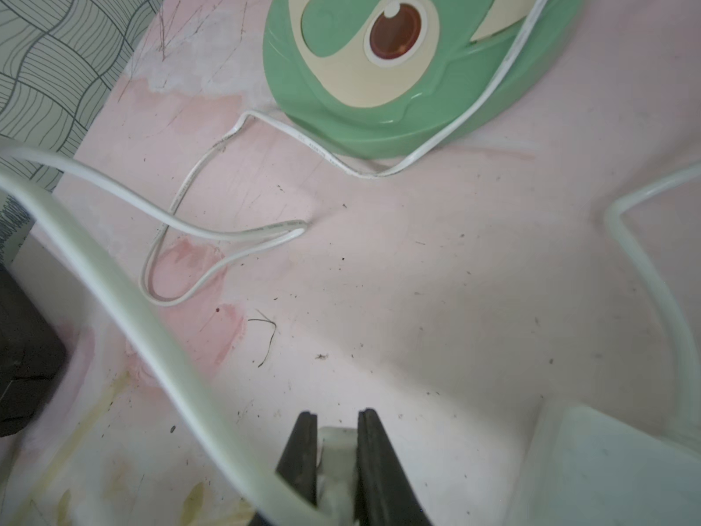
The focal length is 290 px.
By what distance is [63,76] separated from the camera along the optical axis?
309mm

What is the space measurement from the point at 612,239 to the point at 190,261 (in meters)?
0.258

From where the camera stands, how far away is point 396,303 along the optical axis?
0.168 meters

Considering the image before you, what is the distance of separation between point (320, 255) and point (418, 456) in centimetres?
11.5

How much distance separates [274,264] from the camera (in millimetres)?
197

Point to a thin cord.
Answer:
(236, 235)

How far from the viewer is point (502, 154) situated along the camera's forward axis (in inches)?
6.74

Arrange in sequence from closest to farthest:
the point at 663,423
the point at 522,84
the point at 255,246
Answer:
the point at 663,423 → the point at 522,84 → the point at 255,246

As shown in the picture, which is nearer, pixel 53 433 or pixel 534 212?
pixel 534 212

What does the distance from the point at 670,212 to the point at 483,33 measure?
0.120 metres

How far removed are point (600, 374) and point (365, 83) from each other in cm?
18.2

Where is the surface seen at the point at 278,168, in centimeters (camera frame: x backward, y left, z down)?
(-21.7, 5.4, -6.6)

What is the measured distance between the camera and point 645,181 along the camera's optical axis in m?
0.149

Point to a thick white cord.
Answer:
(182, 364)

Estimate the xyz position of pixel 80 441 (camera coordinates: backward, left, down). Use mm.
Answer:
(-204, 197, 121)

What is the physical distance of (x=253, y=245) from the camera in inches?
8.11

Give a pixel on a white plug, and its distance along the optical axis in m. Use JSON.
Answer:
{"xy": [334, 455], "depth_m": 0.076}

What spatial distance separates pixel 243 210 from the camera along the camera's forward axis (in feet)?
0.713

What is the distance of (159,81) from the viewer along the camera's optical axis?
11.85 inches

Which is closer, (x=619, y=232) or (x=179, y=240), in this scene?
(x=619, y=232)
